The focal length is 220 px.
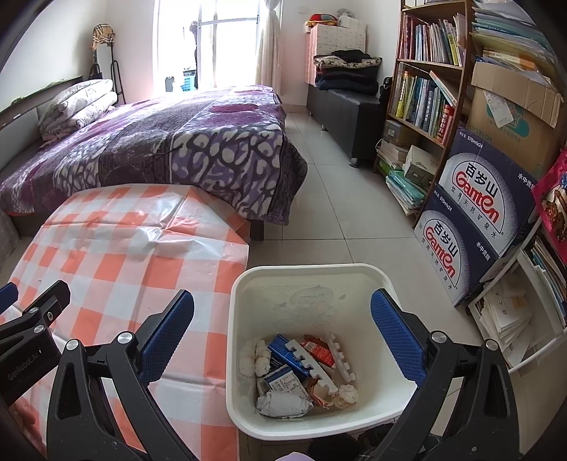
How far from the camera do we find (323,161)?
1.20m

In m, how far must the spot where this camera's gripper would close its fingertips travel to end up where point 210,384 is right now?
0.15

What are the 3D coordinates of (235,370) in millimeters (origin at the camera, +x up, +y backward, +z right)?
(-148, -196, -52)

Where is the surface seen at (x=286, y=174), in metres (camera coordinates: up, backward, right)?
(0.145, -0.547, 0.007)

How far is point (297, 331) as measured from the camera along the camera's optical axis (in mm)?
428

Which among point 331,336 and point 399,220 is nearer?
point 331,336

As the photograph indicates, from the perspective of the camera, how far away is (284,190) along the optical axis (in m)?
0.54

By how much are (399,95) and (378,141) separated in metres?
0.30

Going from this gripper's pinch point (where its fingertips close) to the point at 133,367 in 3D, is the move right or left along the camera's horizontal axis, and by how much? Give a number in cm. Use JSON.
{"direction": "left", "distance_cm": 4.9}

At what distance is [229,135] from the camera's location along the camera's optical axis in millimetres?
476

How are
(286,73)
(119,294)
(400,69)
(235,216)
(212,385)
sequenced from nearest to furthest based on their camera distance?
(212,385) → (119,294) → (235,216) → (400,69) → (286,73)

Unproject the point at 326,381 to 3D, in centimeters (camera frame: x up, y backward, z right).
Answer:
(-26.8, -31.8, 7.6)

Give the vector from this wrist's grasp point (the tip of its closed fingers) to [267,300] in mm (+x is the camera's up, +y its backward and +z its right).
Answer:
(-72, -206, -27)

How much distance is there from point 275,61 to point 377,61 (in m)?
1.06

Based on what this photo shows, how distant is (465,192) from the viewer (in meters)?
0.49

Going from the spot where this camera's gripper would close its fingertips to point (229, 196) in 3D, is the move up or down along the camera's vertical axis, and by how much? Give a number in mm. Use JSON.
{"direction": "up", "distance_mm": 122}

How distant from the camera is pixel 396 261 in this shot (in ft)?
2.18

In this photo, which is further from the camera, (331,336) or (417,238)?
(417,238)

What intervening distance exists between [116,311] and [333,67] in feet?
6.00

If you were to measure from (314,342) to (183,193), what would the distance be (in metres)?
0.43

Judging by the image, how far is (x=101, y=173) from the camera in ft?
1.49

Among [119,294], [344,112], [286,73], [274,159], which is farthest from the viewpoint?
[286,73]

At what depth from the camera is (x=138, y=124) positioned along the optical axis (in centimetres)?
57.4

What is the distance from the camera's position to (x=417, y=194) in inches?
28.67

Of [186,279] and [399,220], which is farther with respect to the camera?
[399,220]

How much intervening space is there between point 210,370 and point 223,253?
17.3 cm

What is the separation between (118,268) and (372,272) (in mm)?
396
